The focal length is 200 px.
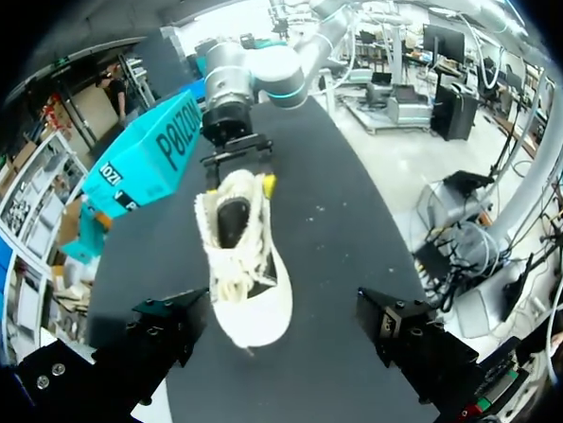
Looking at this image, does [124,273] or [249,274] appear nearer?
[249,274]

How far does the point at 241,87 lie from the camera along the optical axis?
0.32 m

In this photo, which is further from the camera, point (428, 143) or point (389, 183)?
point (428, 143)

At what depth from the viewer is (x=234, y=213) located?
0.771 ft

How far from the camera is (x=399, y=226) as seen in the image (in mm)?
935

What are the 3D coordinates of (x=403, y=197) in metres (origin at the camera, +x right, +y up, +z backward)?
(0.789, 0.101, -1.124)

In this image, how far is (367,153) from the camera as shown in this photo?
1.46 metres

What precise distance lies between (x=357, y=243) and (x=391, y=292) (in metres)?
0.08

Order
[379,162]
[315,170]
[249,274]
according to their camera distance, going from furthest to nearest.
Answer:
[379,162], [315,170], [249,274]

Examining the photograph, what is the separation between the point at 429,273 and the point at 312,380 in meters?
0.87

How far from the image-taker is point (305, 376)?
0.17 m

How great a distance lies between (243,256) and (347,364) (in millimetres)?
169

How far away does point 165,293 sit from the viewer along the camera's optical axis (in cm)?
26.8

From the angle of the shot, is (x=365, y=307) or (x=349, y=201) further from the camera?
(x=349, y=201)

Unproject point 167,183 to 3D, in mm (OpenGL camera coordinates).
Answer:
(-258, 68, -401)

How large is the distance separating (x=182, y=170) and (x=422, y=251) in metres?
1.05

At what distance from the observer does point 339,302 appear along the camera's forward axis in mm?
216

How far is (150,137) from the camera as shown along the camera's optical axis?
345 mm

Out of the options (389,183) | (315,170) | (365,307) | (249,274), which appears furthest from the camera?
(389,183)

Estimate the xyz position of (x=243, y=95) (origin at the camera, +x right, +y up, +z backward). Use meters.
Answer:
(-0.070, 0.218, -0.323)

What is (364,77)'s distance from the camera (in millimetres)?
2391

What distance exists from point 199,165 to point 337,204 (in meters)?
0.36

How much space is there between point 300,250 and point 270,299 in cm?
9.7
